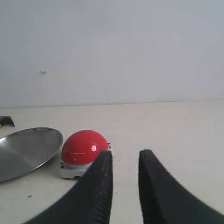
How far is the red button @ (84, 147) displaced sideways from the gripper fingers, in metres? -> left: 0.069 m
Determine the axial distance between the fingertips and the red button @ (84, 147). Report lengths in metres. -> 0.263 m
